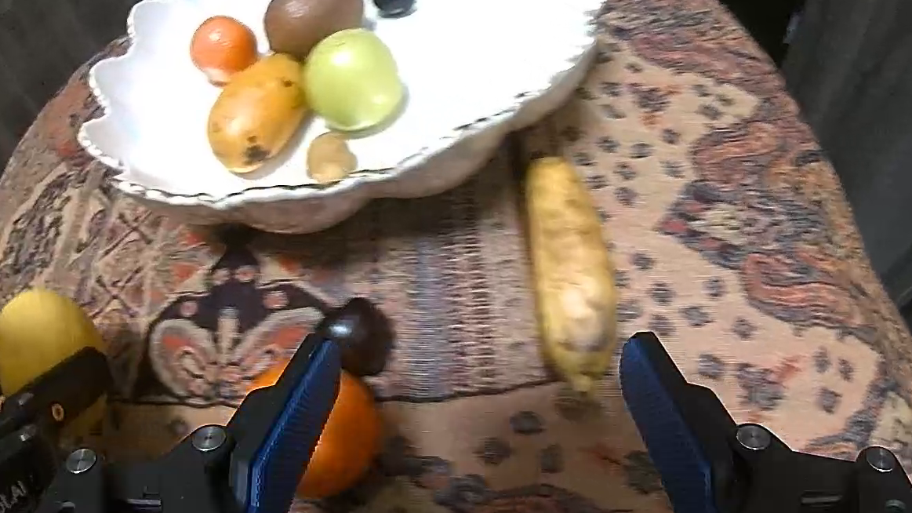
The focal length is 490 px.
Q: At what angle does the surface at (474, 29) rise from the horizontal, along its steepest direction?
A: 13°
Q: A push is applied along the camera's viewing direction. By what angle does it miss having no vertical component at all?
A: 60°
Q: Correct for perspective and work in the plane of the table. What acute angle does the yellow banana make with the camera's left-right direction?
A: 88°
